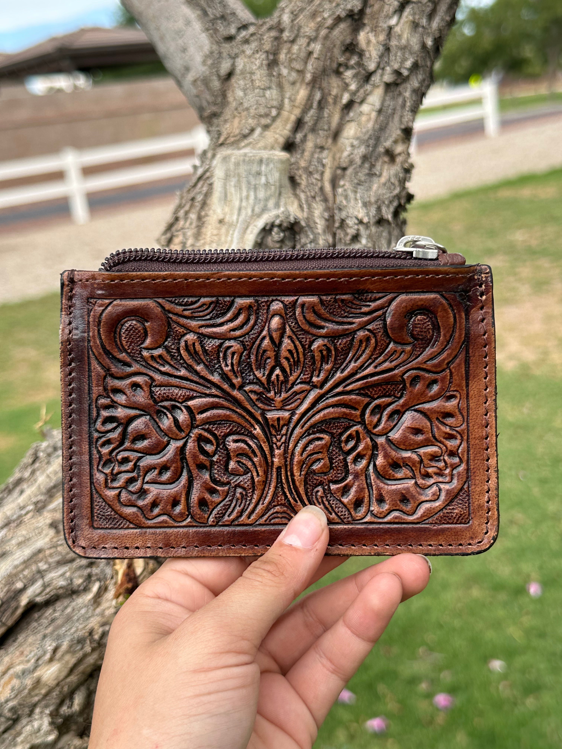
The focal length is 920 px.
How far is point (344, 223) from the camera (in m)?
0.332
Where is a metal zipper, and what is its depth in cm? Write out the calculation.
Location: (214, 256)
Edge pixels: (103, 262), (444, 250)
Span in the image = √((444 - 103)² + (262 - 250)²) = 341 px
Real span ≈ 10.1 cm
Depth = focal length × real span / span in the image = 920 × 10.1 / 341 = 27.2 cm
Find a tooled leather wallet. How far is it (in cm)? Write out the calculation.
Location: (280, 401)
Edge pixels: (64, 407), (493, 395)
Span in the image = √((493 - 64)² + (407 - 395)²) = 429 px
Real span ≈ 12.7 cm
Depth = focal length × real span / span in the image = 920 × 12.7 / 429 = 27.2 cm
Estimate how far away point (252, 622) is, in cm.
24.6
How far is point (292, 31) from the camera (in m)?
0.336
